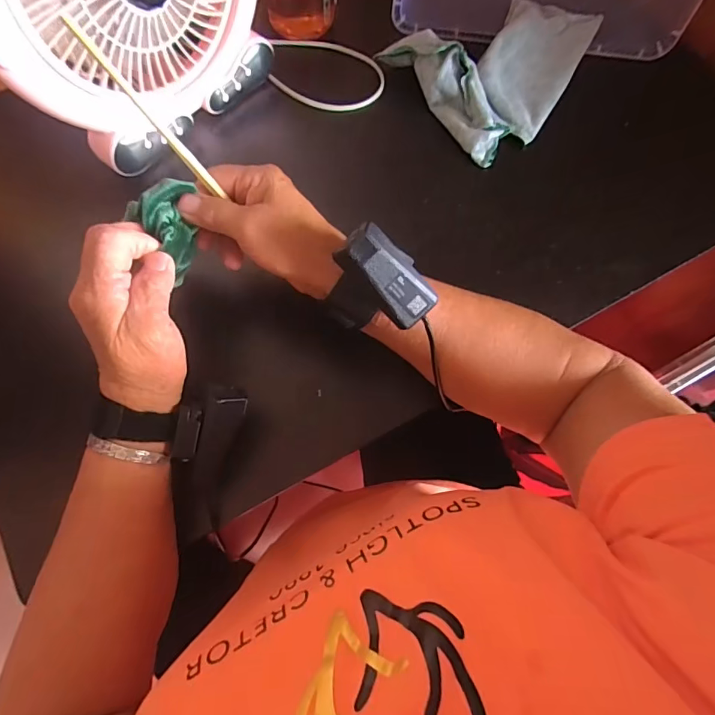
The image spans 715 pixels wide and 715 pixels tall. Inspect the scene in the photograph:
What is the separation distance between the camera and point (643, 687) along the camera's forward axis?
0.149 m

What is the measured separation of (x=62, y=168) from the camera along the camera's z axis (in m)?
0.531

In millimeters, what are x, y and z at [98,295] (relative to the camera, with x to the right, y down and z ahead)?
(-152, -37, 260)

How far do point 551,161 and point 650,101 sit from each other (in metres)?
0.136

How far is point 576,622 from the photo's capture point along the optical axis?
0.174 metres

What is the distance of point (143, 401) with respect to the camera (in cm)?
28.5

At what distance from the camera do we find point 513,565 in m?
0.206

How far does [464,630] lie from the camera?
0.620 ft

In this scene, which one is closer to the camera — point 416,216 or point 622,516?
point 622,516

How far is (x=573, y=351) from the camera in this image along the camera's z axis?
0.317 meters

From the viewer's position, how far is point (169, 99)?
40.7cm

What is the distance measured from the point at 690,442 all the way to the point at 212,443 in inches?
11.05

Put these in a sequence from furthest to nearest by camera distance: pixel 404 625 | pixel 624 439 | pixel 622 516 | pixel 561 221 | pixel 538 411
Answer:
1. pixel 561 221
2. pixel 538 411
3. pixel 624 439
4. pixel 622 516
5. pixel 404 625

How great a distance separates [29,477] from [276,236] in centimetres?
37.3

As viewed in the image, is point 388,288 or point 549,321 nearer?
point 388,288

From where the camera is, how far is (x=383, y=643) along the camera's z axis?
0.198 m

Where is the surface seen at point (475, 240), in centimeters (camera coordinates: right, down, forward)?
(10.9, -10.9, 42.1)

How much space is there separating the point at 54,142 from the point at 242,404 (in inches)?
17.86

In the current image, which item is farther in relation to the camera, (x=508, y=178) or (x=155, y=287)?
(x=508, y=178)

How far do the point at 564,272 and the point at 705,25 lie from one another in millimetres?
337

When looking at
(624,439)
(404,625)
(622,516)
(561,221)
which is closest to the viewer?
(404,625)

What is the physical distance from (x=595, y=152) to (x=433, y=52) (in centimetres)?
18.6

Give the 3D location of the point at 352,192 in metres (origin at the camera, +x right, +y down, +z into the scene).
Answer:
(-0.005, -0.165, 0.447)
